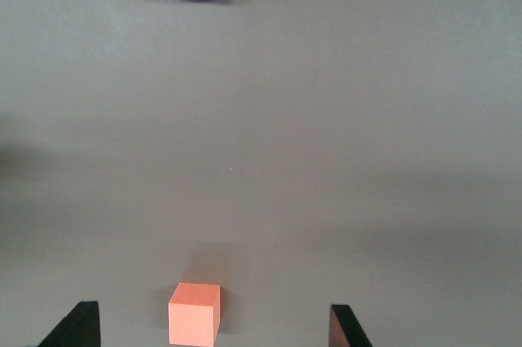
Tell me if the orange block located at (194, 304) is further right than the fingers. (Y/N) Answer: N.
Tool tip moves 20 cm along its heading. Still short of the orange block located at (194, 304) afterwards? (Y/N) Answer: Y.
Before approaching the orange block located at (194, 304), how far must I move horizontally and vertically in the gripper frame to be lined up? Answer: Left by 5.0 cm, down by 16.0 cm.
